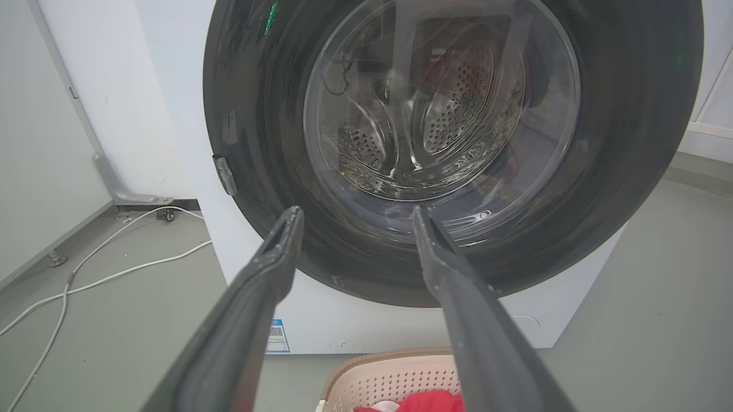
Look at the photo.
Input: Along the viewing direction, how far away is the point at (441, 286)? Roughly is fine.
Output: 8 cm or so.
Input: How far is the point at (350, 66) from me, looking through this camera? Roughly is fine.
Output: Its depth is about 33 cm.
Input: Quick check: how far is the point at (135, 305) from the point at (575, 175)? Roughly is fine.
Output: Best guess: 105 cm.
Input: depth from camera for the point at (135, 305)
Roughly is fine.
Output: Estimated at 76 cm.
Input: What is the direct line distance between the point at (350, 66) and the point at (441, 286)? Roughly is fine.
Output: 31 cm or so.
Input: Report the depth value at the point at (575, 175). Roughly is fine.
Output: It's roughly 33 cm from the lens.
